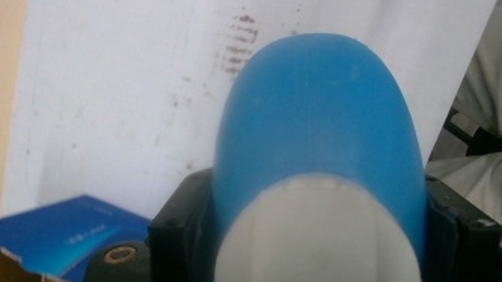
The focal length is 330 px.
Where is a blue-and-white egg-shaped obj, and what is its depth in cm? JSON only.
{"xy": [320, 193], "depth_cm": 6.2}
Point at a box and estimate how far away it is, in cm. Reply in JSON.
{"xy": [24, 252], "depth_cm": 27.6}
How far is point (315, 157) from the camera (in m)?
0.069
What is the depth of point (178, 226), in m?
0.070
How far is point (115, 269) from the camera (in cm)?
6.6
